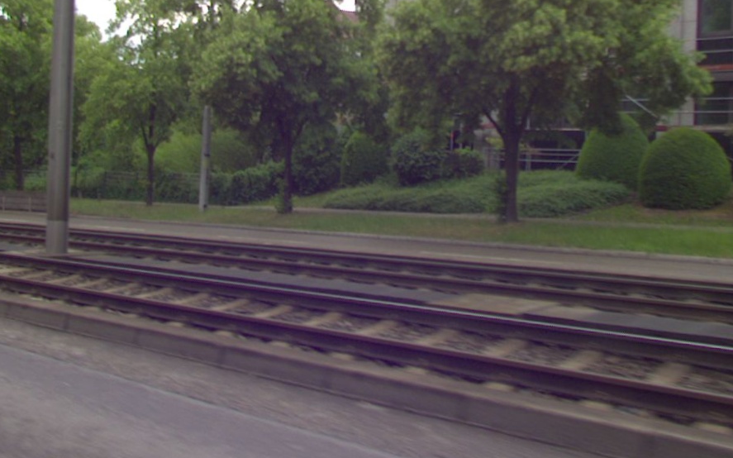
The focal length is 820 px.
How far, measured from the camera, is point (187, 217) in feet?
96.1

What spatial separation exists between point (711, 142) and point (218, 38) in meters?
15.0

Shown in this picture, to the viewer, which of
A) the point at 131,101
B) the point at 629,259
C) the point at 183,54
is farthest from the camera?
the point at 183,54

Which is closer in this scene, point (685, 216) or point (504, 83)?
point (504, 83)

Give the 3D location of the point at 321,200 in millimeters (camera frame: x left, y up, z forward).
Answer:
(1894, 1157, 34173)

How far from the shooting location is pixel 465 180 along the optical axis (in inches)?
1257

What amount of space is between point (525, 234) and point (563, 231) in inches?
64.9

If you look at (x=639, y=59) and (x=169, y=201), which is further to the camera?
(x=169, y=201)

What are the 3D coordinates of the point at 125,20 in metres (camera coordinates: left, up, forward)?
(9.11, 7.63, 29.97)

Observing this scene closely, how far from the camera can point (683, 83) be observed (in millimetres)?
20200

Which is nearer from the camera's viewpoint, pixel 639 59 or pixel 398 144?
pixel 639 59

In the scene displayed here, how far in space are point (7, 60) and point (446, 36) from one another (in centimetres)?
2208

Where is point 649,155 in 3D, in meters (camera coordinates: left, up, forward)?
(-9.53, 2.48, 28.66)

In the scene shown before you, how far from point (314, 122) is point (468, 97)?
691 cm

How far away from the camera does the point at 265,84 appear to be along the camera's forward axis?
23.1m

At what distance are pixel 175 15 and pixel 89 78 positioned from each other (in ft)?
18.1

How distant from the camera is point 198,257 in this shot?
48.2 feet

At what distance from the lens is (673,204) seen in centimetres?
2508

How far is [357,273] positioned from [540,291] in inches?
120

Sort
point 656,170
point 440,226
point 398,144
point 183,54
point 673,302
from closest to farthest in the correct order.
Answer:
point 673,302, point 440,226, point 656,170, point 183,54, point 398,144

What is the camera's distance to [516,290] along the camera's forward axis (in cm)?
1115

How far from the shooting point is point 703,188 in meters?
24.7

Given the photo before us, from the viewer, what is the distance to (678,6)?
2246cm
